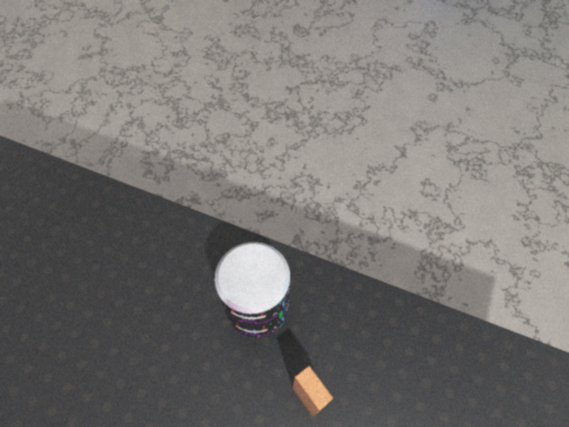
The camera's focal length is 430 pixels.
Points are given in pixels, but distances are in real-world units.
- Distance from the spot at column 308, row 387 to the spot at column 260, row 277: 11.0 centimeters
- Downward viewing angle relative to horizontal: 61°
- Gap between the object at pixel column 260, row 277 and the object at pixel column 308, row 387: 6.0 centimeters
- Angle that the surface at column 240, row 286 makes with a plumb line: 90°
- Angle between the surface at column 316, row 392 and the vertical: 90°
